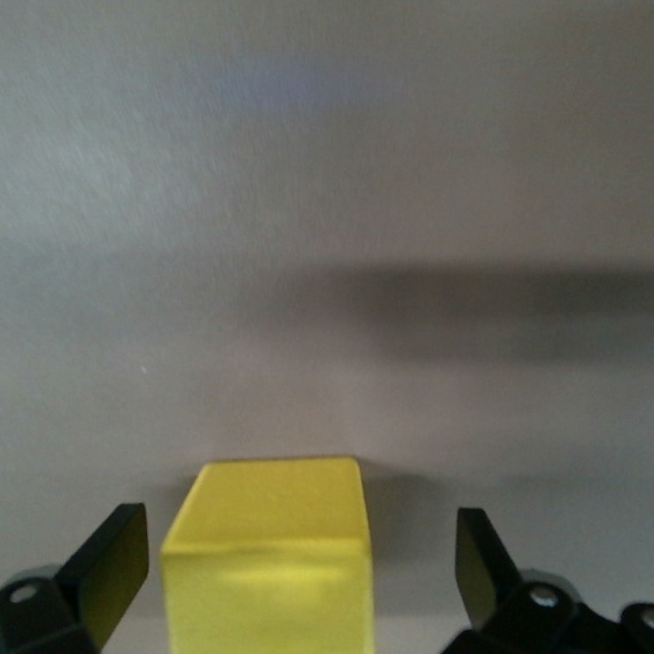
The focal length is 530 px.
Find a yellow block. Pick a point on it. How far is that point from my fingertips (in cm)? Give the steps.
Where the fingertips would meet: pixel (306, 521), depth ≈ 16.4 cm
Yellow block: pixel (266, 548), depth ≈ 12.1 cm
Forward = object depth - fingertip depth = 12.1 - 16.4 = -4.3 cm
Right of the fingertips ≈ -0.6 cm
Down from the fingertips ≈ -0.9 cm
Distance = √(forward² + right² + down²) = √((-4.3)² + (-0.6)² + (-0.9)²) = 4.4 cm
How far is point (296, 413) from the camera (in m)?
0.166
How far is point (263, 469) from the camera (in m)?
0.161
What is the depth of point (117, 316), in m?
0.159
